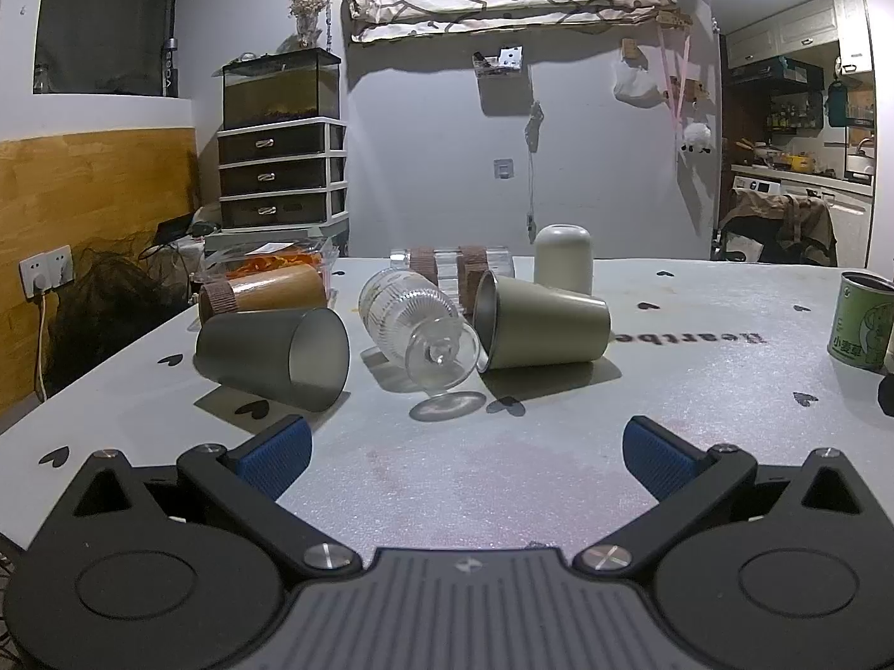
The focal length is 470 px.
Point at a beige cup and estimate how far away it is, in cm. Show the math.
Location: (526, 322)
Endpoints: (537, 284), (545, 364)
Size in the image = sqrt((545 - 537)^2 + (364 - 284)^2) = 80 px
True size ≈ 6.5 cm
Depth = focal length * true size / size in the image = 470 * 6.5 / 80 = 38.2 cm
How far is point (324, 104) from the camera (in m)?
1.122
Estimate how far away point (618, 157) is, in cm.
125.3
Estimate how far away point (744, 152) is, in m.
2.902
